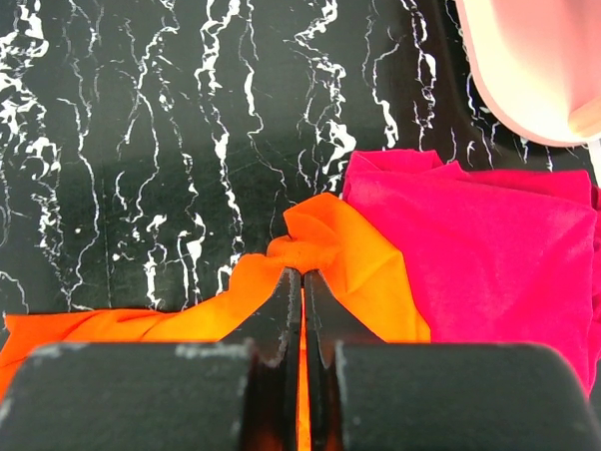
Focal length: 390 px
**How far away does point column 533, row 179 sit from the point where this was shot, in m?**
Approximately 0.369 m.

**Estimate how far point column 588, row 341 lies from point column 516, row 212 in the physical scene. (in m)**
It's about 0.122 m.

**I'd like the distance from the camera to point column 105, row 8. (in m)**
Maybe 0.432 m.

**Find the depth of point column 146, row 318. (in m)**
Its depth is about 0.364 m.

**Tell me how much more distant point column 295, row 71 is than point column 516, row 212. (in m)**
Roughly 0.099 m.

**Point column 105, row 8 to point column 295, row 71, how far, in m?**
Just about 0.224 m.

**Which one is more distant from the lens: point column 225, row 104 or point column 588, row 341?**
Point column 225, row 104, by depth.

